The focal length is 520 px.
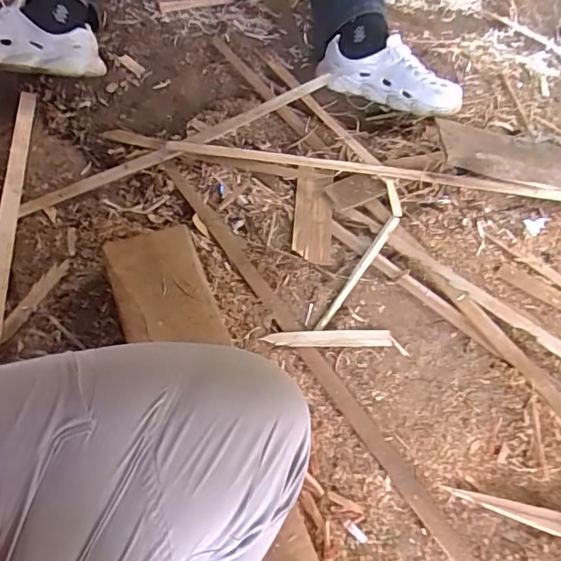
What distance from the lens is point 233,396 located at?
0.409 metres

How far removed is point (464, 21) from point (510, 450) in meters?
1.008

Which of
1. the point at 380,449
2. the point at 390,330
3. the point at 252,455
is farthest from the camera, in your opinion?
the point at 390,330

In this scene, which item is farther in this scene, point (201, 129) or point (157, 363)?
point (201, 129)

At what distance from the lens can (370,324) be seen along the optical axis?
0.726 metres

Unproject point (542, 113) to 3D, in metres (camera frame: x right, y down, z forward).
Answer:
(0.527, -0.336, 1.018)

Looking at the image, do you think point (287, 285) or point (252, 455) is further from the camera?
point (287, 285)

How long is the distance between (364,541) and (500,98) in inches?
34.17

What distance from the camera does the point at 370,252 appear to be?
0.776 meters

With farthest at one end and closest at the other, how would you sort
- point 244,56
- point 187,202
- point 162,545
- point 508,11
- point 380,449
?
point 508,11 > point 244,56 > point 187,202 > point 380,449 > point 162,545

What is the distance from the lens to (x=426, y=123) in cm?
90.4

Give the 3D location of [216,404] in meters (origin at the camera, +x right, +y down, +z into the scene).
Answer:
(-0.049, 0.095, 0.399)

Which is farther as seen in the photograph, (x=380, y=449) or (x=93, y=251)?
(x=93, y=251)

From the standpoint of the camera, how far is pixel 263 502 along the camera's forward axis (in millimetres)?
397

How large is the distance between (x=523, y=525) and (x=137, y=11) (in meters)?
1.149

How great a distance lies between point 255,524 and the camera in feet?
1.293

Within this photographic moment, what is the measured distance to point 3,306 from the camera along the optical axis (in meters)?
0.715

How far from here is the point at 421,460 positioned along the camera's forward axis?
2.079ft

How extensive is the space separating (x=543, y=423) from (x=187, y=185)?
62.1cm

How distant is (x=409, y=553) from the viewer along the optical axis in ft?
1.896

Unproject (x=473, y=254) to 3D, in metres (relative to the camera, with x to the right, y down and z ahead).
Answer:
(0.306, -0.040, 0.807)

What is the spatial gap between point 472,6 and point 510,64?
0.232 metres

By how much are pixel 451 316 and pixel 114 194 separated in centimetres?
55.1
